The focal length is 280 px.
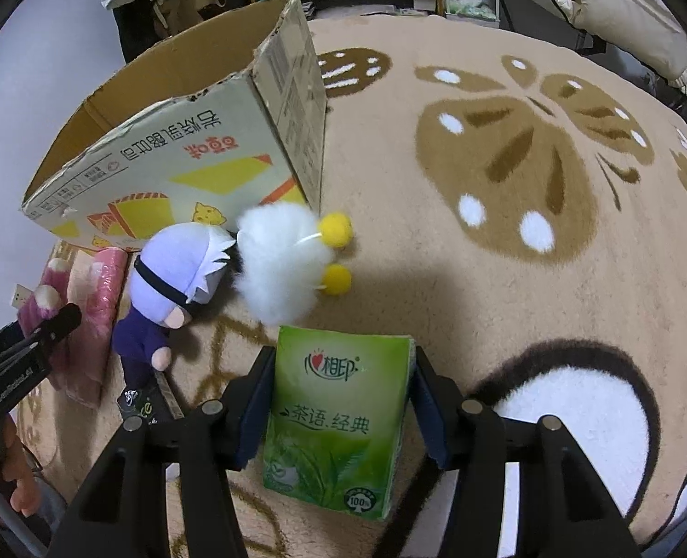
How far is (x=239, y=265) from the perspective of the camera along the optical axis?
5.40 inches

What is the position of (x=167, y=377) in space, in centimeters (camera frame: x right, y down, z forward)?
(-11.6, 6.4, 15.2)

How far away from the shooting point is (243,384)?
87mm

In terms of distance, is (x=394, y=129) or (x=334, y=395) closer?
(x=334, y=395)

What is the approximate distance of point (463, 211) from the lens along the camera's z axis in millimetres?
159

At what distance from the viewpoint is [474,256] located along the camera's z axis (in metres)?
0.15

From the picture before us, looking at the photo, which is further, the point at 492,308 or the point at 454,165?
the point at 454,165

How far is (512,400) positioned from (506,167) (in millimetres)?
152

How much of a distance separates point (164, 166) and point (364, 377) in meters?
0.13

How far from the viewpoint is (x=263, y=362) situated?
0.327 ft

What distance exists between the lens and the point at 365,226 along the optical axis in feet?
0.54

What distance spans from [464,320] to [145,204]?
19.3cm

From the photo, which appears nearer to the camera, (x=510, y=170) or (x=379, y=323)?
(x=379, y=323)

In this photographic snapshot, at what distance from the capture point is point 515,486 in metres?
0.10

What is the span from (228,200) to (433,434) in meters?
0.14

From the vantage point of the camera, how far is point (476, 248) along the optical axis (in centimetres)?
15.0

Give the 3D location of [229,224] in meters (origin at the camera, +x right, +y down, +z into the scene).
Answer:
(-0.072, -0.034, 0.166)

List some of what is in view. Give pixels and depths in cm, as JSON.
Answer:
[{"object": "green tissue pack", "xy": [339, 412], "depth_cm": 9.0}]
